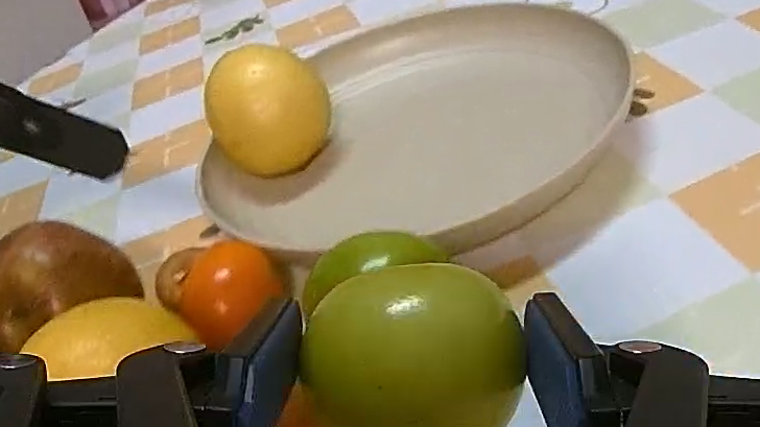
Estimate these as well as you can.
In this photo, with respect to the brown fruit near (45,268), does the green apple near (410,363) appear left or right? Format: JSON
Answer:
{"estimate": "right"}
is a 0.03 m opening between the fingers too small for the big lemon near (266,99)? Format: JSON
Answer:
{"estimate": true}
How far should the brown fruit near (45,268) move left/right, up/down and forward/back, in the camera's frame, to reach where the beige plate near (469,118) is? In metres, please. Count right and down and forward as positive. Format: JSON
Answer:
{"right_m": 0.153, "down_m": -0.053, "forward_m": 0.107}
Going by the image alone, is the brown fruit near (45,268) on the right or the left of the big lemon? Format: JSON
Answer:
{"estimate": "left"}
